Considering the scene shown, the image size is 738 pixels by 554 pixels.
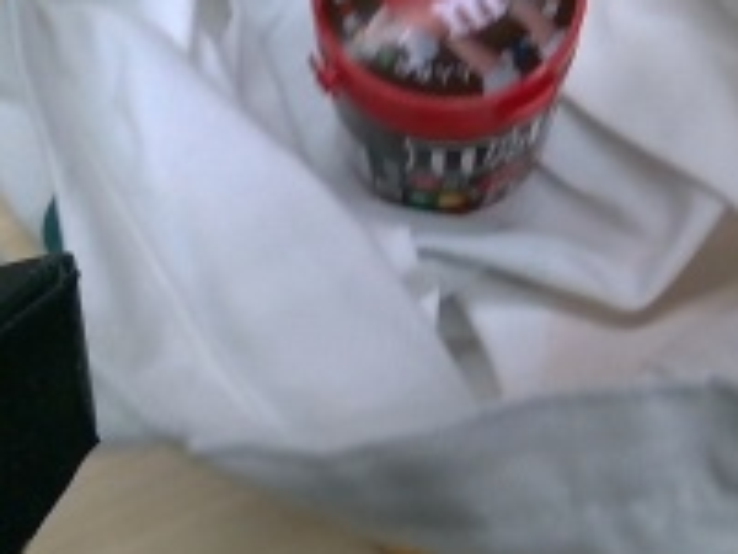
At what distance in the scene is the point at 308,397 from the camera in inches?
6.86

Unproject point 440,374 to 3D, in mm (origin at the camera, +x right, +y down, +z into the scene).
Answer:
(17, 22, 182)

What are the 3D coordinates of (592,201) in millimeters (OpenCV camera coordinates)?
(69, -23, 243)

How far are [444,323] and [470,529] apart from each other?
7.6 centimetres

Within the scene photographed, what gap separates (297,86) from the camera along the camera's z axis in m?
0.27

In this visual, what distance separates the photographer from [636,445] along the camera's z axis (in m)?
0.13

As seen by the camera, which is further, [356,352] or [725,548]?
[356,352]

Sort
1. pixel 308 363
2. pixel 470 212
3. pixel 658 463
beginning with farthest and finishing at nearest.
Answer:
pixel 470 212 > pixel 308 363 > pixel 658 463

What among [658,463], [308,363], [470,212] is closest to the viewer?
[658,463]

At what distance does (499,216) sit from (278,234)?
0.09 metres

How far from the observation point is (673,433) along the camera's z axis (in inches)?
5.19

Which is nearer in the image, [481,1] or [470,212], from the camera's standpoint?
[481,1]

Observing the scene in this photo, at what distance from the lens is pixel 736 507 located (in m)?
0.14

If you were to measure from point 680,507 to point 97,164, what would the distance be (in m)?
0.15

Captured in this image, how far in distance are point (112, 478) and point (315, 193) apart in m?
0.11

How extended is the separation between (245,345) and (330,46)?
70 mm

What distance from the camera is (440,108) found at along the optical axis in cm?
17.8

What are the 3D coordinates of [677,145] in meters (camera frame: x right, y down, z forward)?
(0.089, -0.038, 0.226)

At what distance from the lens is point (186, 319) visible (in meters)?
0.18

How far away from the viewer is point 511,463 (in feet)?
0.46

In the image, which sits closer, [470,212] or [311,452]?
[311,452]

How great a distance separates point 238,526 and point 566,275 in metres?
0.12

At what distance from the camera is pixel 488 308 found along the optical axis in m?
0.21
